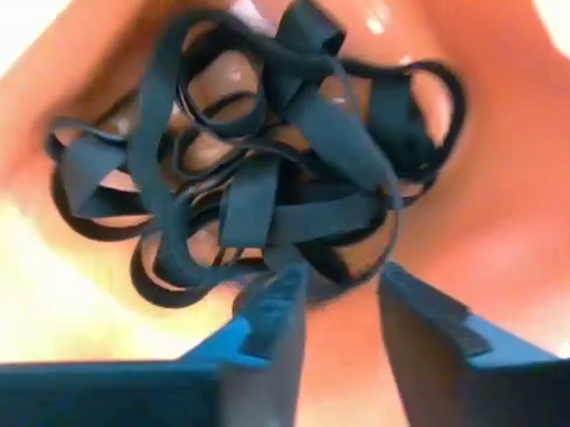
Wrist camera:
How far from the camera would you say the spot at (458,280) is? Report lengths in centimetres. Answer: It's roughly 16.7 cm from the lens.
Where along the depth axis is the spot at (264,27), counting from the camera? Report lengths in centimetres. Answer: 18.1 cm, roughly.
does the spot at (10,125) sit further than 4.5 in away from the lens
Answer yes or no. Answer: yes
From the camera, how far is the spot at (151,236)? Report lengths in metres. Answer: Approximately 0.213 m.
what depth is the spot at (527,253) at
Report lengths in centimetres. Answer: 14.9 cm or so.
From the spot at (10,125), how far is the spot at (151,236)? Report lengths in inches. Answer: Around 3.1 in.
